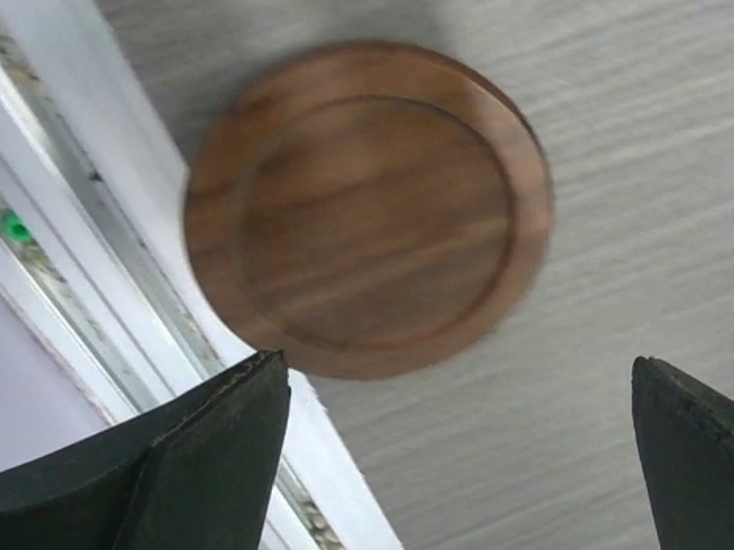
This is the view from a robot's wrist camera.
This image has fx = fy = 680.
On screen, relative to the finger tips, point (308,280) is higher.
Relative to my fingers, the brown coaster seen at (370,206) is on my left.
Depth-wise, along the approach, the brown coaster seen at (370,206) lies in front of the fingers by 3.8cm.
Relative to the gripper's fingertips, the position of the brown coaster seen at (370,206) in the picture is higher.
